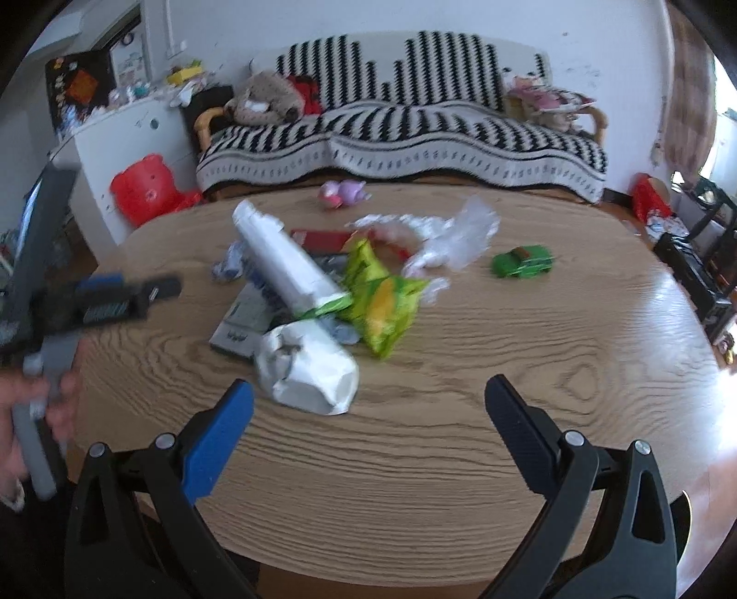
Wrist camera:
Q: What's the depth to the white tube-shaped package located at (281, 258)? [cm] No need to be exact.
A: 21 centimeters
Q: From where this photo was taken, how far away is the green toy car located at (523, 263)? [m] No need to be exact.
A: 0.28 meters
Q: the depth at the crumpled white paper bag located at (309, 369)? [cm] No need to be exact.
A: 19 centimeters
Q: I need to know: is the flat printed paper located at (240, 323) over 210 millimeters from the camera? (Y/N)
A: Y
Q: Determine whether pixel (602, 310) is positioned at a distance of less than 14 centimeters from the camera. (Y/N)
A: N
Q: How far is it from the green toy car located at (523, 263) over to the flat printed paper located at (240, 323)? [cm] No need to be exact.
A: 31 centimeters
